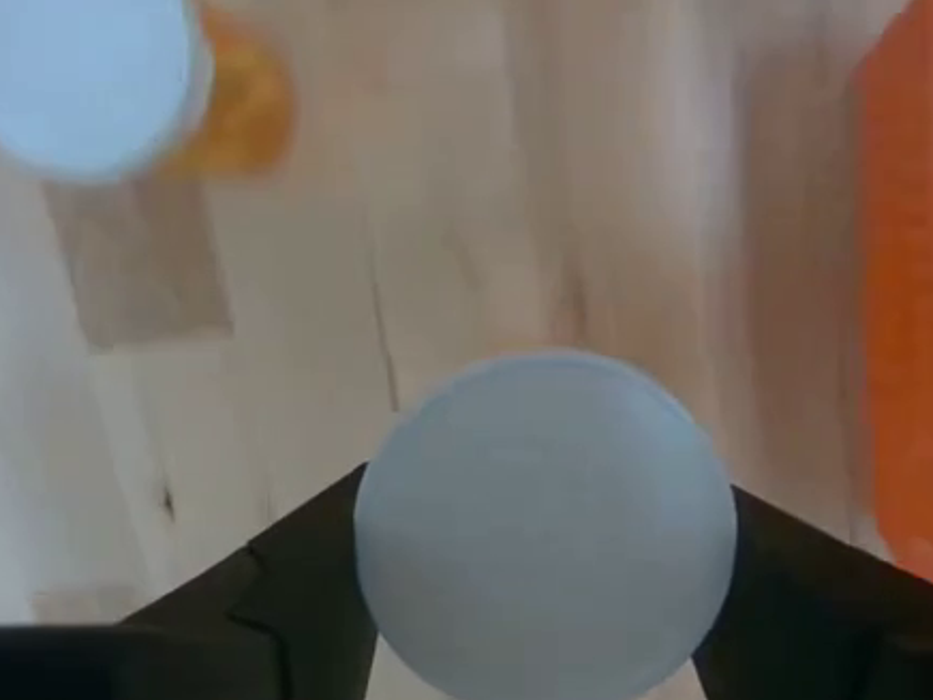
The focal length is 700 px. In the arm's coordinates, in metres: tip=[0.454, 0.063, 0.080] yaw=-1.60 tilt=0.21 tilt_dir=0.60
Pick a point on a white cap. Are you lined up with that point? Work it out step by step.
White cap: pixel (544, 407)
Going straight down, the gripper lands at: (525, 485)
Error right in the picture ≈ 0.002 m
Error up in the picture ≈ 0.020 m
Picture right, in the arm's axes = (cos(yaw), sin(yaw)) = (cos(-1.60), sin(-1.60)) = (-0.029, -1.000)
Picture up, in the arm's axes = (-sin(yaw), cos(yaw)) = (1.000, -0.029)
Move = error right * picture right + error up * picture up = 0.002 * (-0.029, -1.000) + 0.020 * (1.000, -0.029) = (0.020, -0.003) m
Target = tip + move = (0.454, 0.063) + (0.020, -0.003) = (0.474, 0.060) m
Distance to move = sqrt(0.020^2 + (-0.003)^2) = 0.02022 m
Lined up (within 0.02 m)? 0.02022 >= 0.02, so no
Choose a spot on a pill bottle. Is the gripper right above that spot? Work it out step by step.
Pill bottle: pixel (544, 529)
Going straight down, the gripper lands at: (525, 485)
Error right in the picture ≈ 0.003 m
Error up in the picture ≈ 0.006 m, after correcting for the viewing angle (in raw pixels, the point is below the landing spot)
Picture right, in the arm's axes = (cos(yaw), sin(yaw)) = (cos(-1.60), sin(-1.60)) = (-0.029, -1.000)
Picture up, in the arm's axes = (-sin(yaw), cos(yaw)) = (1.000, -0.029)
Move = error right * picture right + error up * picture up = 0.003 * (-0.029, -1.000) + 0.006 * (1.000, -0.029) = (0.006, -0.003) m
Target = tip + move = (0.454, 0.063) + (0.006, -0.003) = (0.460, 0.060) m
Distance to move = sqrt(0.006^2 + (-0.003)^2) = 0.007 m
Lined up (within 0.02 m)? 0.007 < 0.02, so yes
